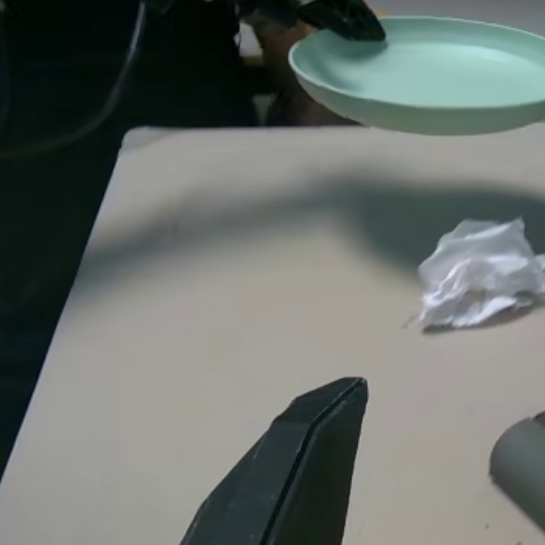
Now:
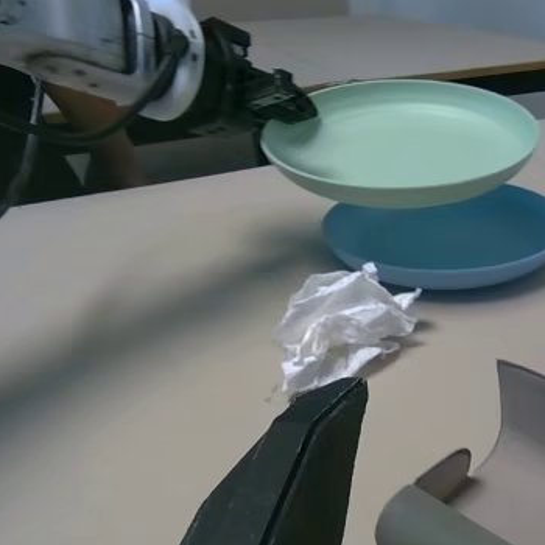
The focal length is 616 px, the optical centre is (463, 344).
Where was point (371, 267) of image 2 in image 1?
[520, 222]
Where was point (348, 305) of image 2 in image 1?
[493, 253]
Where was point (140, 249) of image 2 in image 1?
[307, 180]
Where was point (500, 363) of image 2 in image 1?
out of view
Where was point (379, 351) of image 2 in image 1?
[512, 302]
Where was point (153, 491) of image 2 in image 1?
[298, 382]
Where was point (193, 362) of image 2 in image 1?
[343, 282]
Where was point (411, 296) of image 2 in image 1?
out of view
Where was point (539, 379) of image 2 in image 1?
out of view
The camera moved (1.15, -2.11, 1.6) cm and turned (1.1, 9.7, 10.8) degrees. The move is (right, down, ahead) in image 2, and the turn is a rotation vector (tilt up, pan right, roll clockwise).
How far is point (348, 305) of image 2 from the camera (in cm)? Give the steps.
Match in image 1: (493, 253)
Lens distortion: small
Corrected for the turn = (493, 253) rotated by (-1.1, -9.7, -10.8) degrees = (372, 270)
Shift in y = 270 - 305 = -35 px
Pixels from centre = 270 - 344 = -74 px
Depth = (focal length × move down - pixels from centre × move ahead) / shift = (616 × (-2.11) - (-74) × 1.6) / (-35) = (-1299.76 - (-118.4)) / (-35) = -1181.36 / (-35) = 33.8 cm
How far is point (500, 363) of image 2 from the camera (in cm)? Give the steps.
Match in image 1: out of view, so can't triangulate
Depth ≈ 26.6 cm
